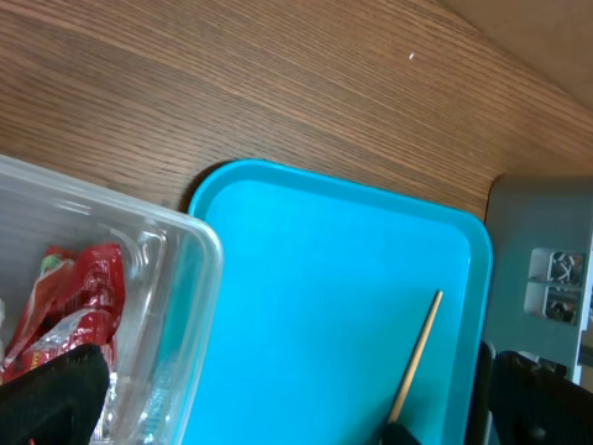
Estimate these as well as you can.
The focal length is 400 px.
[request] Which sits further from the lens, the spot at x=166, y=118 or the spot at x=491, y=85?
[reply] the spot at x=491, y=85
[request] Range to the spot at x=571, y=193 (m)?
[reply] 0.351 metres
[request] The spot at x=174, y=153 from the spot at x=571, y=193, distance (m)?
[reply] 0.337 metres
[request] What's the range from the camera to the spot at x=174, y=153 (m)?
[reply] 0.283 metres
